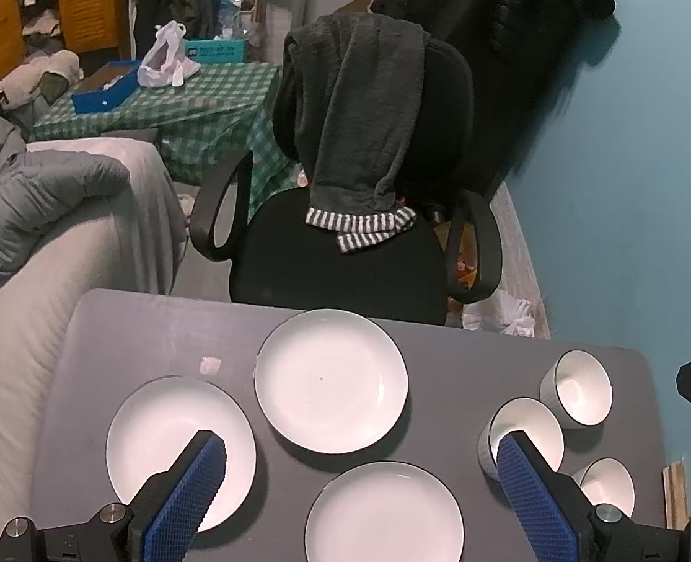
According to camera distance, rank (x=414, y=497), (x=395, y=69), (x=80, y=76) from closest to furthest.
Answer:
(x=414, y=497) → (x=395, y=69) → (x=80, y=76)

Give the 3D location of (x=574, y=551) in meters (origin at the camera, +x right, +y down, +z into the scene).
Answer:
(0.049, 0.056, 0.055)

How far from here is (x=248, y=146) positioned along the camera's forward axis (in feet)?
4.72

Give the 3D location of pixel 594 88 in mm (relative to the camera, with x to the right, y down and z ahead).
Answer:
(603, -506, 712)

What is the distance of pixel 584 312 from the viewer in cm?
76.2

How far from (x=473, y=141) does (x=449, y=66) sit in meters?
0.42

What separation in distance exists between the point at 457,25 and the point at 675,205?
2.183 feet

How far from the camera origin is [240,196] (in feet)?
2.79

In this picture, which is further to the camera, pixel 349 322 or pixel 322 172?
pixel 322 172

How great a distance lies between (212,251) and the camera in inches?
26.90

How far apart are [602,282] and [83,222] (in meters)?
1.26

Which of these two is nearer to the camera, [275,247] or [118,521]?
[118,521]

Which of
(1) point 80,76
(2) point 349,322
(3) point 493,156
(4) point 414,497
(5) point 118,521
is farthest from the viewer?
(1) point 80,76

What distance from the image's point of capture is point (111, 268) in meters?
0.88

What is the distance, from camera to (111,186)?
2.773ft

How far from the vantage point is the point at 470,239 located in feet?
3.52

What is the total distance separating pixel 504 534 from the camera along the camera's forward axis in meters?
0.36

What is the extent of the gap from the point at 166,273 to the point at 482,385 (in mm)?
1098

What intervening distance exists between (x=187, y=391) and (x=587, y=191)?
917 mm

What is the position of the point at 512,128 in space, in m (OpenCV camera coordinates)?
(0.501, -0.483, 1.028)

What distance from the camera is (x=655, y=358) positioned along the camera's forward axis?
1.716ft

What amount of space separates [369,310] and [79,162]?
812 mm

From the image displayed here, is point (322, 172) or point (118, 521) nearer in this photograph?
point (118, 521)
